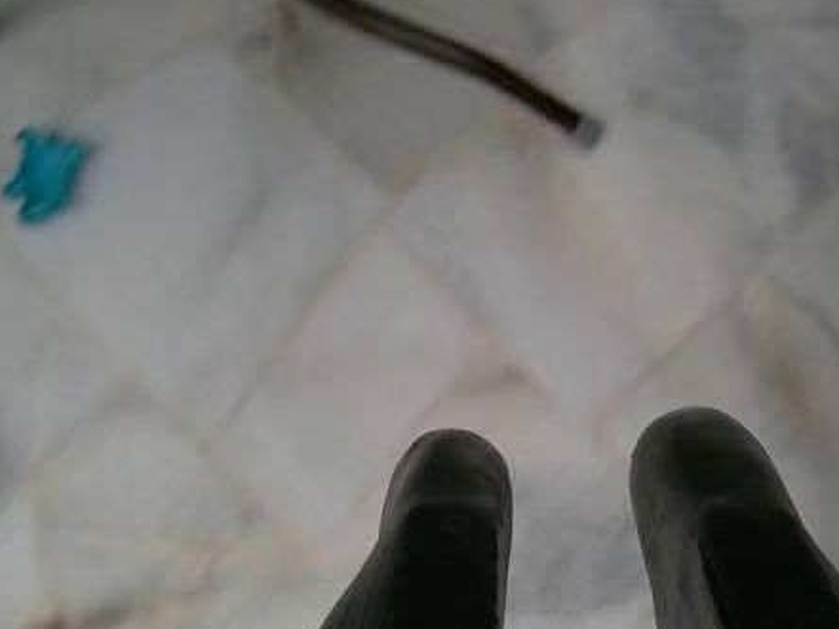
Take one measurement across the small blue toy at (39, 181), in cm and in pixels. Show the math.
Physical size ≈ 9.8 cm
Opposite edges: (24, 222), (58, 133)
Apparent size = √((58 - 24)² + (222 - 133)²) = 95 px
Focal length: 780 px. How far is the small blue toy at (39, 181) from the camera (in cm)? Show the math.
Depth = focal length · physical size / apparent size = 780 · 9.8 / 95 = 80.5 cm
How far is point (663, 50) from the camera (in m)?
0.68
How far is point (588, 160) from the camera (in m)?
0.68
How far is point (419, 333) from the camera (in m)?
0.69
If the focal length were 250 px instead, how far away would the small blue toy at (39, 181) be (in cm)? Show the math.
Depth = focal length · physical size / apparent size = 250 · 9.8 / 95 = 25.8 cm
